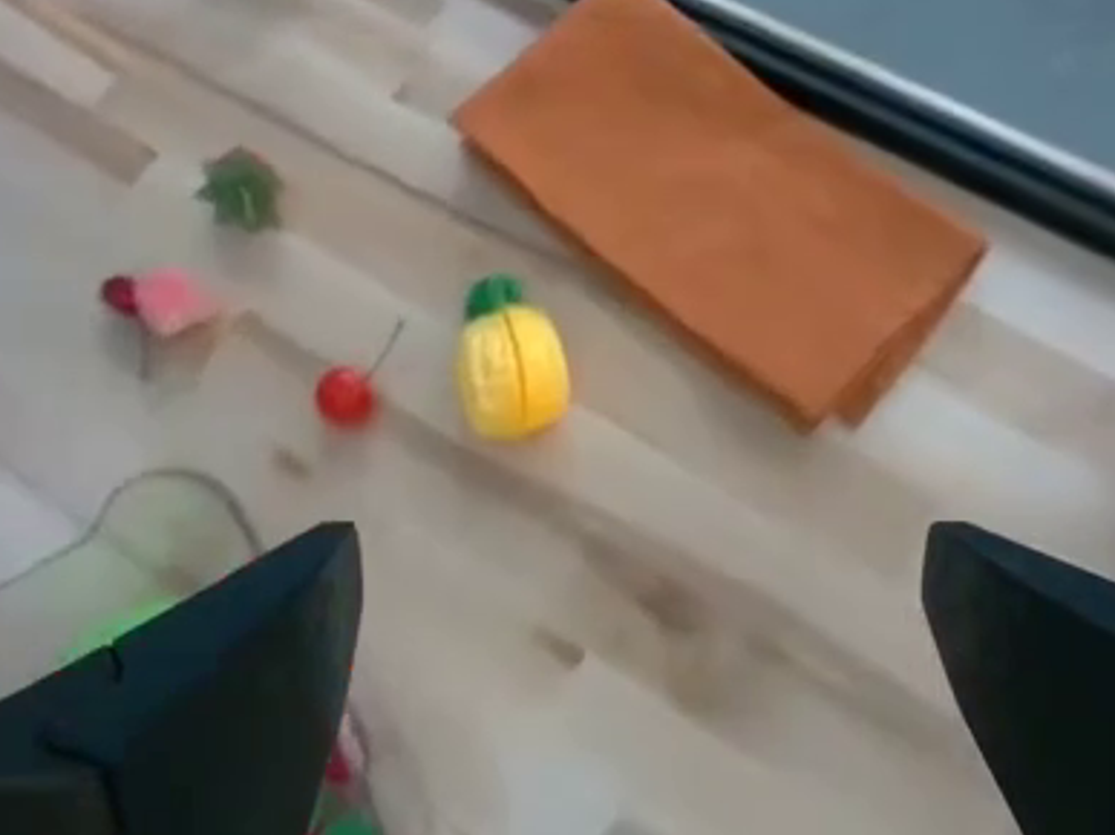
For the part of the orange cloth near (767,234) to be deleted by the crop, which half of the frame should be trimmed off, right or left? Right
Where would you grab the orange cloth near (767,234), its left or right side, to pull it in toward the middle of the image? Left
